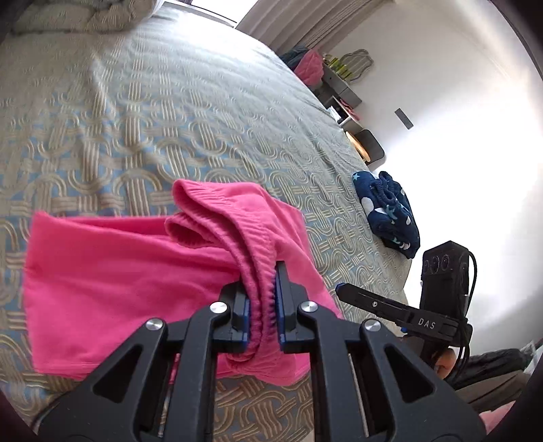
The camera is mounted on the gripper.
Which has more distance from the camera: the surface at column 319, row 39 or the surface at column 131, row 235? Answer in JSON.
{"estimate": "surface at column 319, row 39"}

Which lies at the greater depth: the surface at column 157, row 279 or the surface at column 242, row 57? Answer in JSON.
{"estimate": "surface at column 242, row 57"}

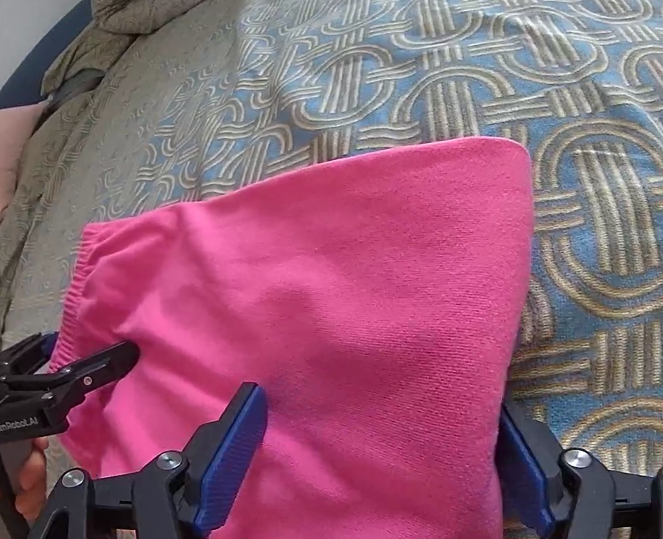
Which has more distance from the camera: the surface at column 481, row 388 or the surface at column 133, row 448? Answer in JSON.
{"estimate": "surface at column 133, row 448"}

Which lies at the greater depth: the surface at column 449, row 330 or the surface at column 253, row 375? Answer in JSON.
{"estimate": "surface at column 253, row 375"}

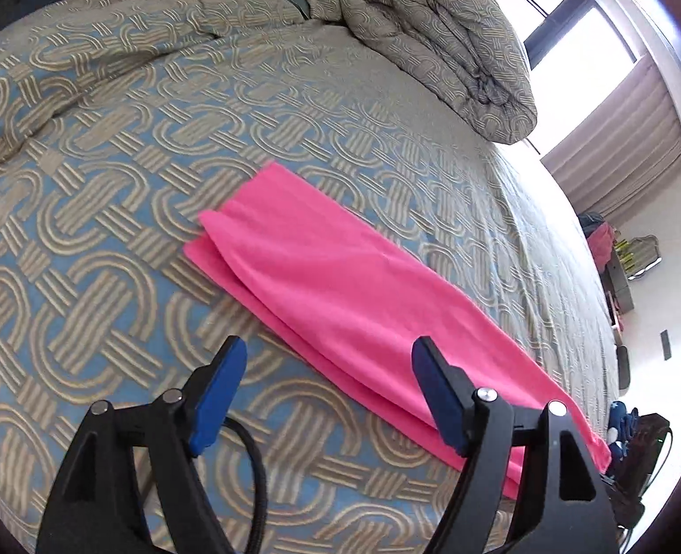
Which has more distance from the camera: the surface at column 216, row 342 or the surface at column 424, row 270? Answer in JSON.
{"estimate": "surface at column 424, row 270"}

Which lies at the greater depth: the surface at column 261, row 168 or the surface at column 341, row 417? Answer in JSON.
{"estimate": "surface at column 261, row 168"}

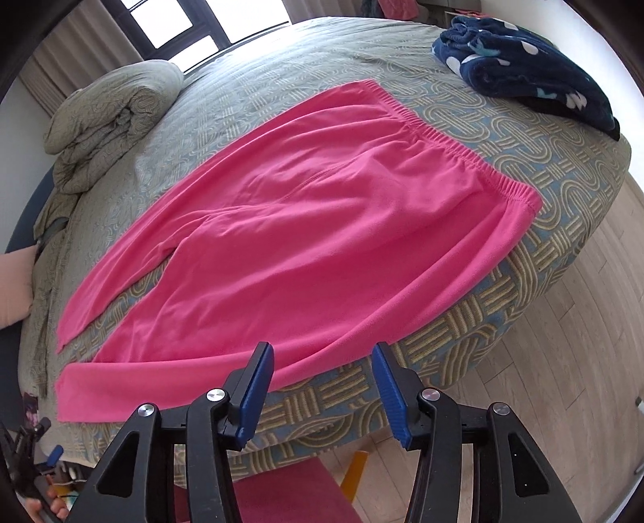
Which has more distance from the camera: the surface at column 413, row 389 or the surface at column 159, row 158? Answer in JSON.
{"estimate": "surface at column 159, row 158"}

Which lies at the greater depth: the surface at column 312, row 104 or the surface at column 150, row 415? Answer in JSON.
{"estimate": "surface at column 312, row 104"}

